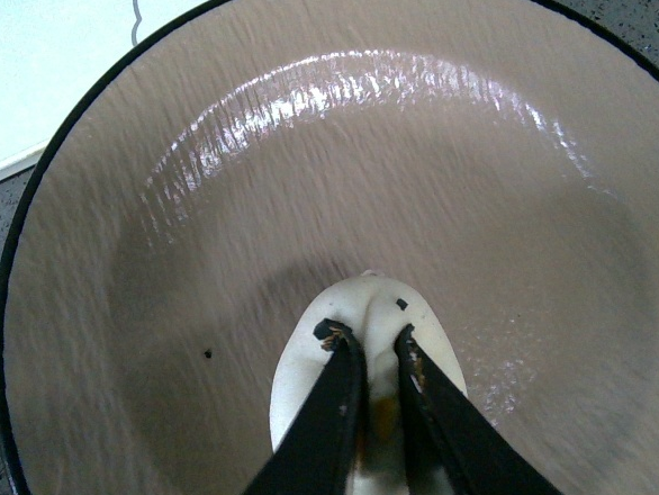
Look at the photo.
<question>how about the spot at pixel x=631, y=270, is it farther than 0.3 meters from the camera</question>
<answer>Nope.</answer>
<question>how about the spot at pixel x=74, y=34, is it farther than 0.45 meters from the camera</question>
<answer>Nope.</answer>
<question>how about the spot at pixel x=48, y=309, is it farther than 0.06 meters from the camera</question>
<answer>Yep.</answer>
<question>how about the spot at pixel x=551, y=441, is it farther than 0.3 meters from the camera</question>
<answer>Nope.</answer>
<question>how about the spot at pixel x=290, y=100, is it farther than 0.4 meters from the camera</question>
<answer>Nope.</answer>
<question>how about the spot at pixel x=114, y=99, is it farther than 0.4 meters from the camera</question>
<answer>Nope.</answer>
